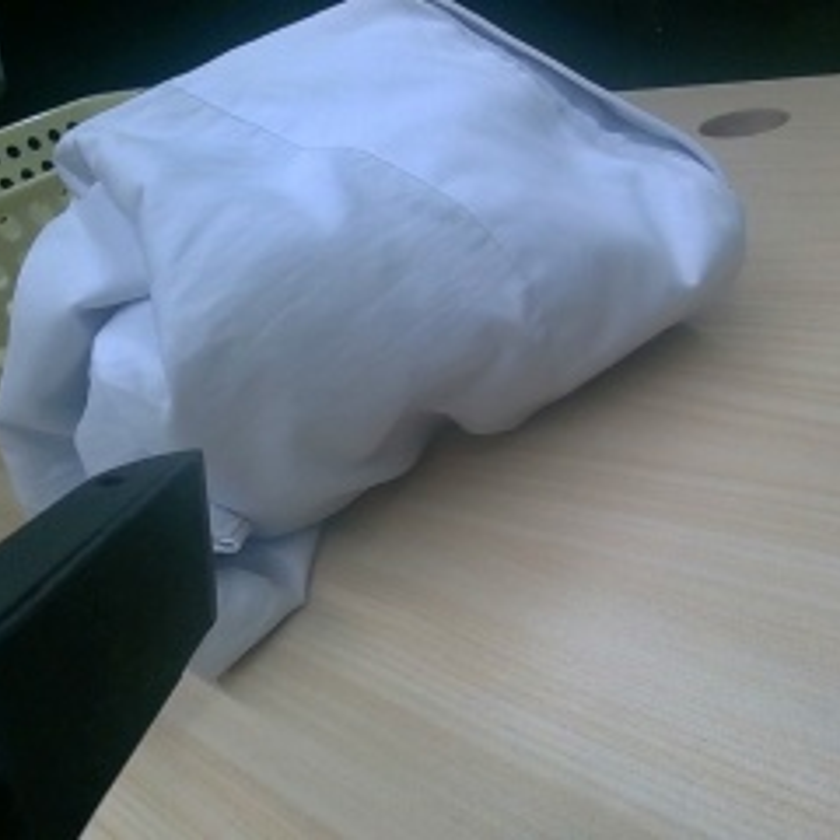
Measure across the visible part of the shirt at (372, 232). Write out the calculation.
Actual span ≈ 20.1 cm
Edge pixels: (19, 497), (579, 77)
Span in pixels = √((579 − 19)² + (497 − 77)²) = 700 px
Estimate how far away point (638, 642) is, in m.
0.16
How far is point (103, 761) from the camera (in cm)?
6.8
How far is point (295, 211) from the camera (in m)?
0.17
